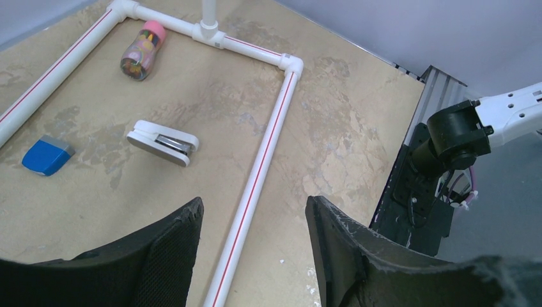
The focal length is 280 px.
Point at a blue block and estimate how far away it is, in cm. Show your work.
Pixel: (48, 157)
Endpoints: (35, 144), (60, 167)
Span in pixels = √((60 − 35)² + (167 − 144)²) = 34 px
Real span ≈ 4.7 cm
Depth = focal length × real span ÷ span in pixels = 280 × 4.7 ÷ 34 = 38.7 cm
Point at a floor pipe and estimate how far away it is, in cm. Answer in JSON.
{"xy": [259, 173], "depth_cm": 44.1}
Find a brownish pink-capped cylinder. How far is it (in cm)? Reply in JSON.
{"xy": [143, 50], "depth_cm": 48.0}
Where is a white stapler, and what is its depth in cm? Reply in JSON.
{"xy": [162, 142], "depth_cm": 42.3}
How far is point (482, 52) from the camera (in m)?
0.585
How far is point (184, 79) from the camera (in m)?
0.518
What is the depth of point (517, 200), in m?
0.516
